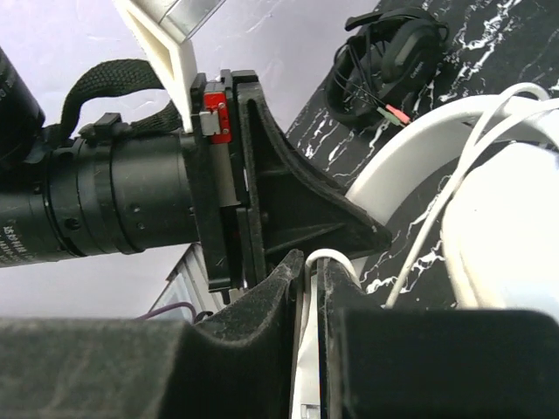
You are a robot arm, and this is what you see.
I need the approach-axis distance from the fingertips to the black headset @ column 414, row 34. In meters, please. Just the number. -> 0.367
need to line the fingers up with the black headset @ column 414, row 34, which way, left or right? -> right
